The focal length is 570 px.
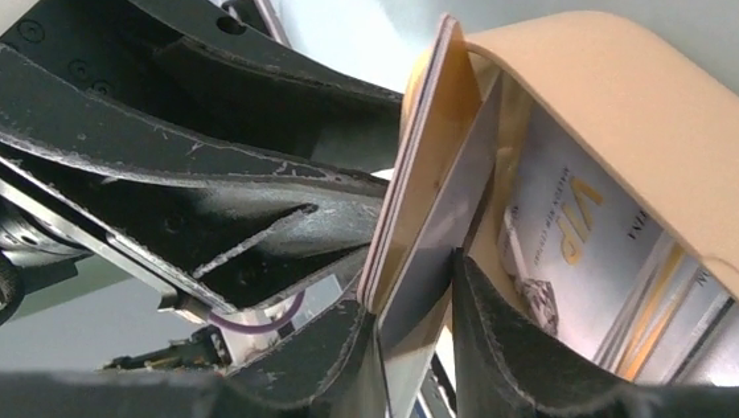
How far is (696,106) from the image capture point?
96 mm

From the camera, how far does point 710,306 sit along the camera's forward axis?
11.5 centimetres

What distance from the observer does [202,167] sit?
15.4cm

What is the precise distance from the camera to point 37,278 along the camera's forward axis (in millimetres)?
276

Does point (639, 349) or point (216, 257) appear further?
point (216, 257)

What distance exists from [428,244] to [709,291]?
0.061 meters

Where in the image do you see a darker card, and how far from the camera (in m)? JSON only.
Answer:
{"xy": [451, 212], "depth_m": 0.134}

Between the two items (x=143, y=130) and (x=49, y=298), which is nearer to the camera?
(x=143, y=130)

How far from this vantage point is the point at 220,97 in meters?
0.189

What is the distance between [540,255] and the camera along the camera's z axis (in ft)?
0.497

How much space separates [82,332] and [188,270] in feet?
6.850

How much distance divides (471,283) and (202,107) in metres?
0.120

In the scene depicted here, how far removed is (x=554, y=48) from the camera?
0.357 ft

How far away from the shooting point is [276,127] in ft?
0.631

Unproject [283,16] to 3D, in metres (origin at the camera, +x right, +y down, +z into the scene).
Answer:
(-0.054, -0.123, 0.370)

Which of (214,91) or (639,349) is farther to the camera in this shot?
(214,91)

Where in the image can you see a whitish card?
[583, 228]

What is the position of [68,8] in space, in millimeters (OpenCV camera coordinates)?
(-87, -58, 172)

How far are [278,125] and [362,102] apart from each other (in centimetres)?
3.4
